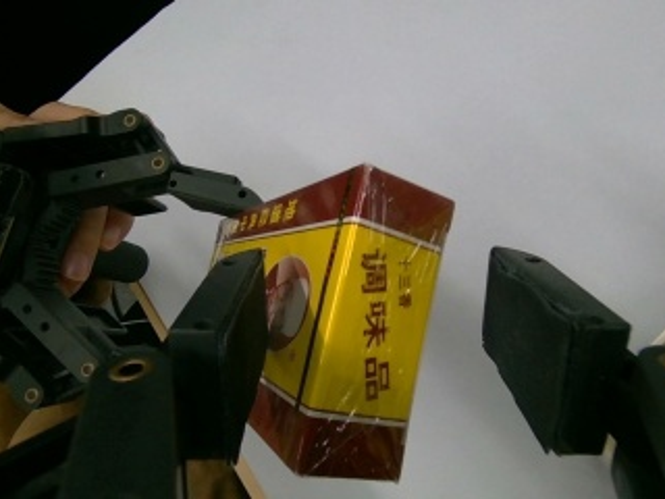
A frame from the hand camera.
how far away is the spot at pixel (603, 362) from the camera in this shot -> 68 mm
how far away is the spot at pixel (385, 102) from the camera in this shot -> 356 mm
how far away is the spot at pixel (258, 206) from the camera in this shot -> 157 mm
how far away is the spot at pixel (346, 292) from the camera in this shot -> 104 mm
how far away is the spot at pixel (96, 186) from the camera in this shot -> 171 mm
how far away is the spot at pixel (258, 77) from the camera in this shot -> 413 mm
